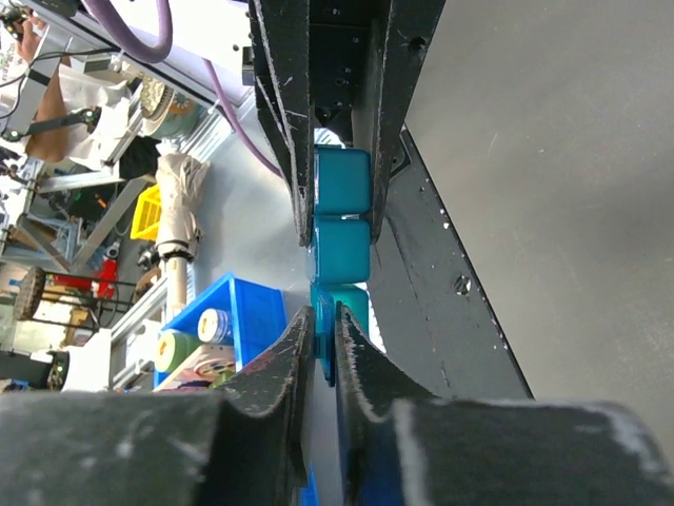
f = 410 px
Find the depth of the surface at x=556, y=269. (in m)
0.336 meters.
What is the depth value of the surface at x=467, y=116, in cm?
43.6 centimeters.
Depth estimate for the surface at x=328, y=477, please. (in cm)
43.3 centimeters.
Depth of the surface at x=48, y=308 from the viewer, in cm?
340.7 centimeters.
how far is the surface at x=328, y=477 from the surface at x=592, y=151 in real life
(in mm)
401 millimeters.
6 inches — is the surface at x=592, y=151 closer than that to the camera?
No.
